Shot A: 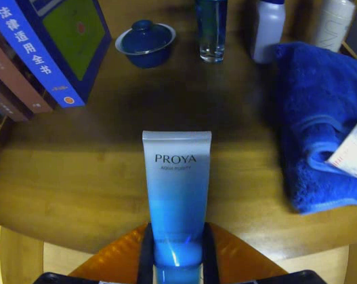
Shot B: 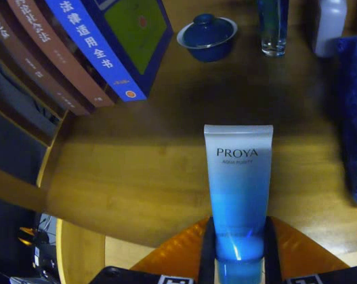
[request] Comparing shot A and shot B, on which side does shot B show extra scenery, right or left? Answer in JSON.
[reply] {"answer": "left"}
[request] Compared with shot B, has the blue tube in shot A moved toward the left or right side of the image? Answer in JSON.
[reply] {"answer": "left"}
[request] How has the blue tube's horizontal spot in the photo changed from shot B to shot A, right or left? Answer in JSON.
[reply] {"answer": "left"}
